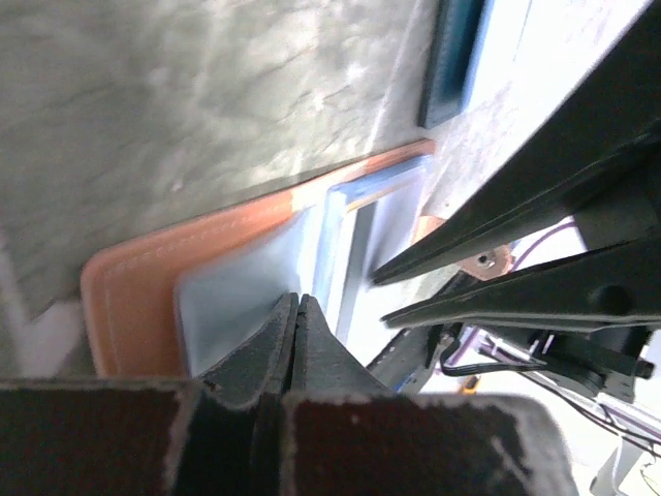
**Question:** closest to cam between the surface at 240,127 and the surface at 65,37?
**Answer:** surface at 65,37

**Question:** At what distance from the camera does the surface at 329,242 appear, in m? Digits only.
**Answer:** 0.154

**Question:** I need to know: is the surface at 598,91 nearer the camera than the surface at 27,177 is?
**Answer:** No.

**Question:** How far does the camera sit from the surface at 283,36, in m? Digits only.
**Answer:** 0.103

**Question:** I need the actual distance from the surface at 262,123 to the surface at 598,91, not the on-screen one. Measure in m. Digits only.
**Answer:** 0.078

